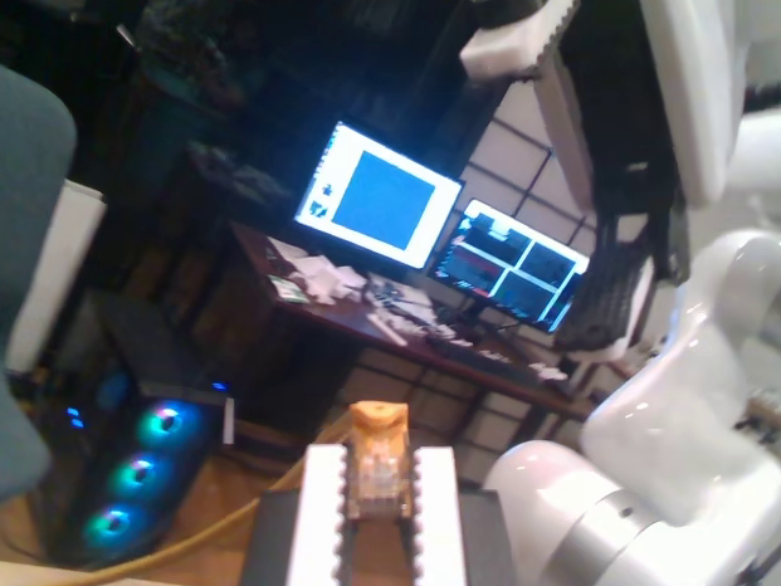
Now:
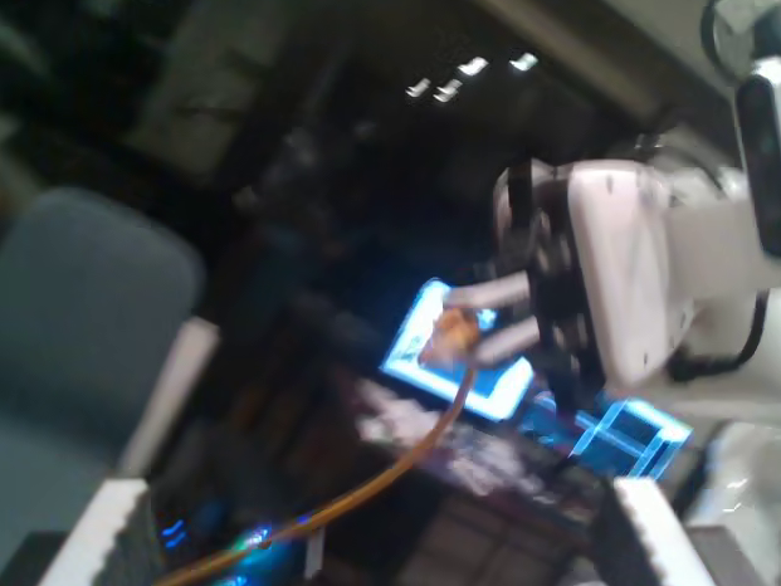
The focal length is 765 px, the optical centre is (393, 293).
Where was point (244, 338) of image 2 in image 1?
[135, 200]
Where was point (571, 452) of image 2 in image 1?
[487, 294]
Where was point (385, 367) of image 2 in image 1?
[293, 222]
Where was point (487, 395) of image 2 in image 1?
[403, 246]
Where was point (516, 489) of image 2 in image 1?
[435, 335]
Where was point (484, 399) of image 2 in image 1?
[400, 250]
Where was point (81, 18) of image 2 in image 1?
out of view
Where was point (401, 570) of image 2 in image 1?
[324, 422]
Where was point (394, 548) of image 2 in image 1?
[316, 403]
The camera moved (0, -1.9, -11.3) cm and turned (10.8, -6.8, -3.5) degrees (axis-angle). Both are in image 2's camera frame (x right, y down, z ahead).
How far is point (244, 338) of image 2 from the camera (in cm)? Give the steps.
Same point in image 1: (135, 200)
Lens distortion: small
Corrected for the turn = (135, 200) rotated by (-10.8, 6.8, 3.5) degrees = (236, 333)
Parallax in x = 236 - 244 = -8 px, too small to triangulate
Estimated depth: about 255.2 cm
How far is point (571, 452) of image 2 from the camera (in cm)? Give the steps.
Same point in image 1: (487, 294)
Lens distortion: small
Corrected for the turn = (487, 294) rotated by (-10.8, 6.8, 3.5) degrees = (579, 451)
Parallax in x = 579 - 571 = 8 px, too small to triangulate
Estimated depth: about 259.6 cm
